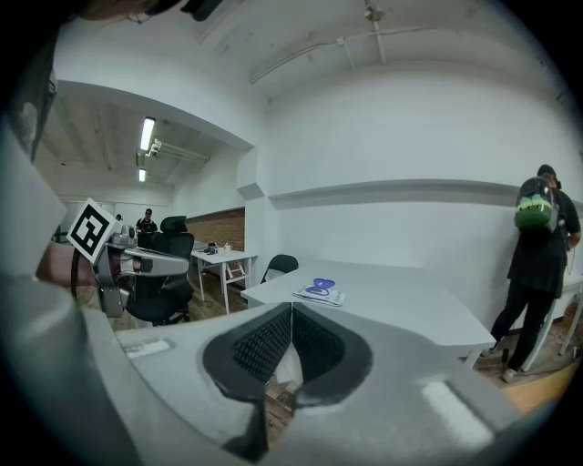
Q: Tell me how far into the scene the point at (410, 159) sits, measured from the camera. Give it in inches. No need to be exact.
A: roughly 33 in
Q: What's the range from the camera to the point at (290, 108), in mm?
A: roughly 1418 mm
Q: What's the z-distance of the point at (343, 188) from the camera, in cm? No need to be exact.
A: roughly 126 cm
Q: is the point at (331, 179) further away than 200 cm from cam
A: no
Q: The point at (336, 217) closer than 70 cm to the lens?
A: no
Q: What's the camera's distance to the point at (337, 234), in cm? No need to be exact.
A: roughly 132 cm
